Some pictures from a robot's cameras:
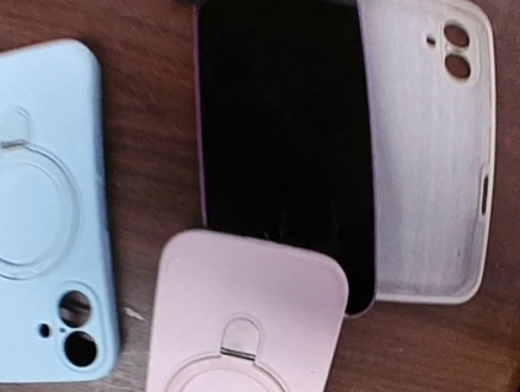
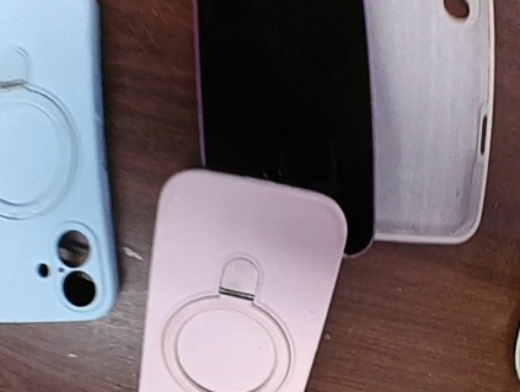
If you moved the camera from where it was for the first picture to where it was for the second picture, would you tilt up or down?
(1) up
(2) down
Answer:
(2)
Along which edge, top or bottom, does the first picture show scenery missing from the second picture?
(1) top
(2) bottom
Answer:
(1)
